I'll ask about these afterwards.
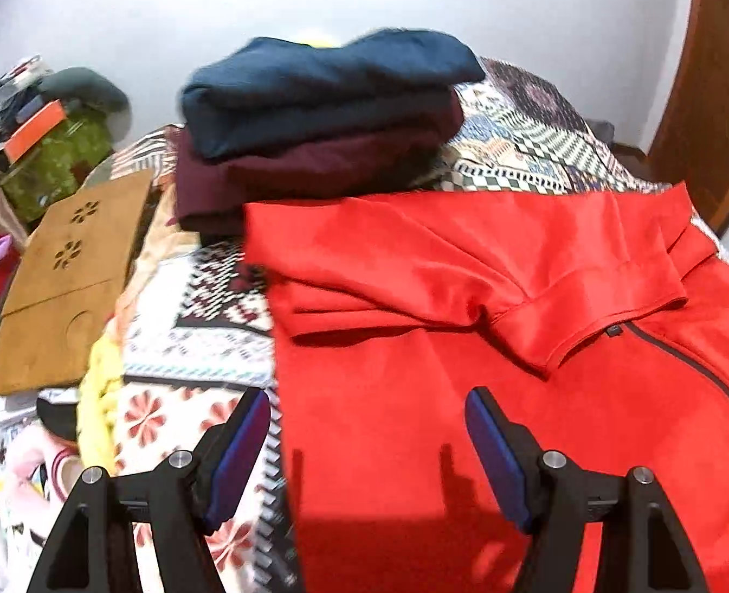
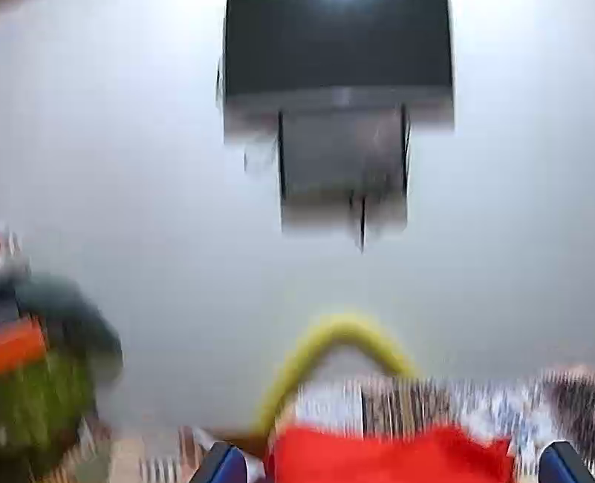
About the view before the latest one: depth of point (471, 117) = 42 cm.
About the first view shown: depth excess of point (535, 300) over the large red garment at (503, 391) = 3 cm.
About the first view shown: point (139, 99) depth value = 103 cm.
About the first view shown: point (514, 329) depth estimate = 20 cm.
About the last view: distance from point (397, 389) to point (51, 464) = 118 cm.
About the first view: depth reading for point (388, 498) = 15 cm.
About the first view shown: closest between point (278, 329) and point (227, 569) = Point (227, 569).
